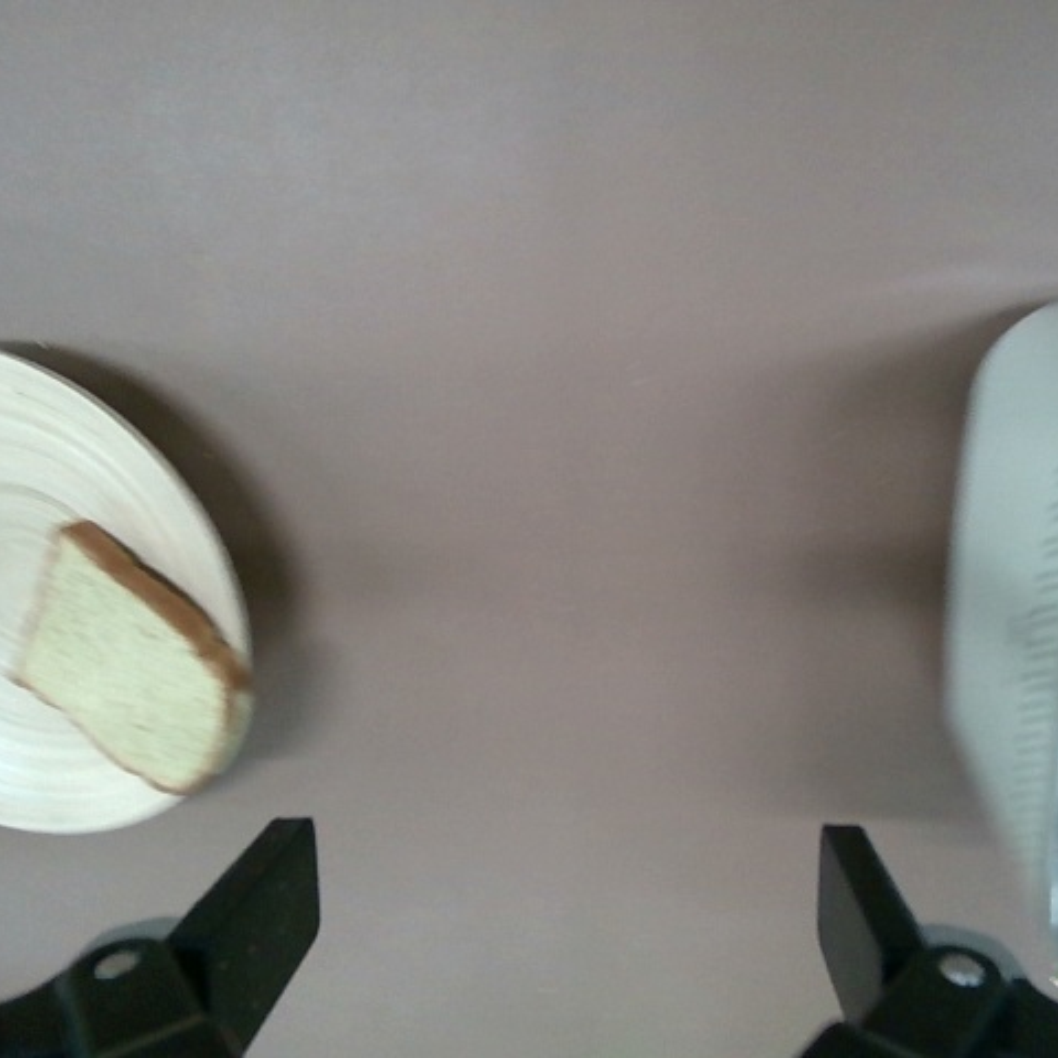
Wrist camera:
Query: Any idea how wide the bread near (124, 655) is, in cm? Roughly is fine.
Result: 15
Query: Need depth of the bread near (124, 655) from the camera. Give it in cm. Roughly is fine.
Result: 47
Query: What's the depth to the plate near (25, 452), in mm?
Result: 466
